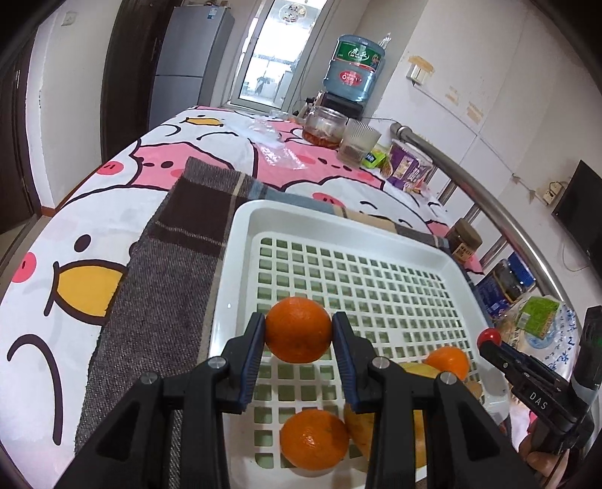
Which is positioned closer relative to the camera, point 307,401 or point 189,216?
point 307,401

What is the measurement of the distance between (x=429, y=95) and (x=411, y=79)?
141mm

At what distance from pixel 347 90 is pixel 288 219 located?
3.643 ft

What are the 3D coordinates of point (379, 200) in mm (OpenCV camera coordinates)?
(165, -118, 437)

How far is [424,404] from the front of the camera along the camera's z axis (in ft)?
0.200

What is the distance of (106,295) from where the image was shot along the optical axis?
14.0cm

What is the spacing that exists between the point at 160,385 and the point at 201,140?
44.2 centimetres

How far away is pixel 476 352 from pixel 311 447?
0.256 meters

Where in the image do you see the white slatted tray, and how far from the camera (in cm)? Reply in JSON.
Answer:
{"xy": [301, 214], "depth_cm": 23.6}

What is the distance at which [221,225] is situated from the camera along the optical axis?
0.767 ft

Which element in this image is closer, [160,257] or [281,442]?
[281,442]

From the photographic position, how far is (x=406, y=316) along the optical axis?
0.720 feet

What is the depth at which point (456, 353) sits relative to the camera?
0.151 meters

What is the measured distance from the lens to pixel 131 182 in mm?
241

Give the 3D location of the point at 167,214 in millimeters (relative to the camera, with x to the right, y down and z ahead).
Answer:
(-140, -48, 218)

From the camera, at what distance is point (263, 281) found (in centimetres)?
19.2

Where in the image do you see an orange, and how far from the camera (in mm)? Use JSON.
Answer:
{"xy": [299, 330], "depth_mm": 106}

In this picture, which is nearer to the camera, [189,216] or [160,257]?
[160,257]

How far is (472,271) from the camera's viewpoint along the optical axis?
39.8 cm
